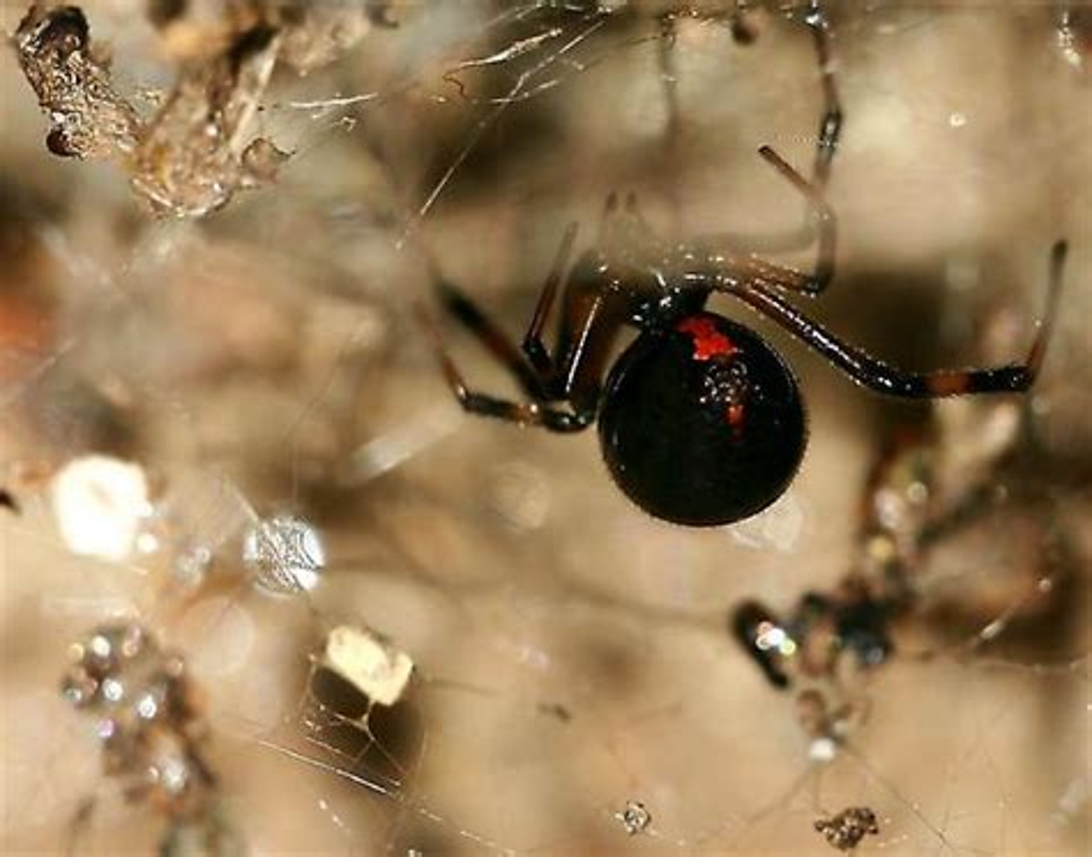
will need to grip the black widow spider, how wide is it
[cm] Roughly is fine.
The breadth of the black widow spider is about 2 cm.
